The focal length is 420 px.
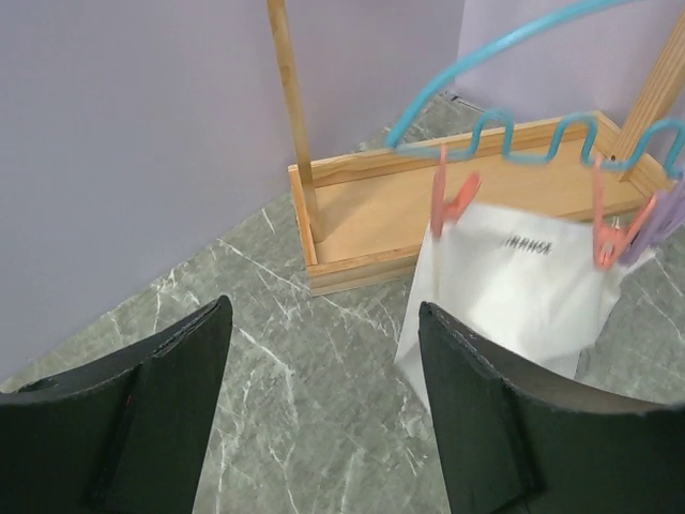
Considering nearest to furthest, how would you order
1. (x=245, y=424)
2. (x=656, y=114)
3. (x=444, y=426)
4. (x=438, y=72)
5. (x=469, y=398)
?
1. (x=469, y=398)
2. (x=444, y=426)
3. (x=245, y=424)
4. (x=656, y=114)
5. (x=438, y=72)

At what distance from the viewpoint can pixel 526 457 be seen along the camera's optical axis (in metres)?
0.064

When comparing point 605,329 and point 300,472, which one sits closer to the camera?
point 300,472

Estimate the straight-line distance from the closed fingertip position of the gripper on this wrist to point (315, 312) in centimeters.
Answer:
43.9

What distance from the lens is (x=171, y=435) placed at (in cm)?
9.8

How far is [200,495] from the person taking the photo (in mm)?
449

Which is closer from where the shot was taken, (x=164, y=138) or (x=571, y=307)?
(x=571, y=307)

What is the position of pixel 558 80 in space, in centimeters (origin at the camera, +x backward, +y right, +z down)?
(-76.7, 40.1, -33.1)

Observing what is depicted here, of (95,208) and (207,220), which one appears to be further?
(207,220)

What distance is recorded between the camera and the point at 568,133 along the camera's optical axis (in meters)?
0.754

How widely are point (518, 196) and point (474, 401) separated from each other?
66.9 centimetres

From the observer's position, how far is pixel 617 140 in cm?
68.6

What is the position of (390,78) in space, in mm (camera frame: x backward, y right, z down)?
(-779, 92, -338)

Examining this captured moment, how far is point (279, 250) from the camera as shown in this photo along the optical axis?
2.163 feet

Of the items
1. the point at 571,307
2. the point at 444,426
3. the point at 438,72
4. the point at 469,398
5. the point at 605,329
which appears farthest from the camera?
the point at 438,72

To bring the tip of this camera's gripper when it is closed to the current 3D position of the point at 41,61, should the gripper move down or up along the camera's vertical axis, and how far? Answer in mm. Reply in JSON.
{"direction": "up", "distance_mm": 213}

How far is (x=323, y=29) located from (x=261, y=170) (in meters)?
0.232

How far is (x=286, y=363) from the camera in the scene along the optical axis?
539 mm

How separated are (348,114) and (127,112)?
1.255ft

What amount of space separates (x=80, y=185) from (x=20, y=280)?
0.455 feet

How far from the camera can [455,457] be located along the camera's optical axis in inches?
4.04

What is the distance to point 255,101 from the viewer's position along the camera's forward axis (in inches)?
23.74

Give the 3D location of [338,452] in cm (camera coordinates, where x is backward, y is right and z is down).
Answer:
(-46.7, -0.3, 21.6)

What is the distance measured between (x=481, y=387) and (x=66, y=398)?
73mm

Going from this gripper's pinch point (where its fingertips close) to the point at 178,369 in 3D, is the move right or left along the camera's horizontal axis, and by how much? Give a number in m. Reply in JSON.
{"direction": "left", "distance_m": 0.034}

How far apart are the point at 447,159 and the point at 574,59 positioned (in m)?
0.280

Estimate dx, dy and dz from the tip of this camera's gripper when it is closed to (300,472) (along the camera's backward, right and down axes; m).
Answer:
(-0.308, -0.039, 0.216)
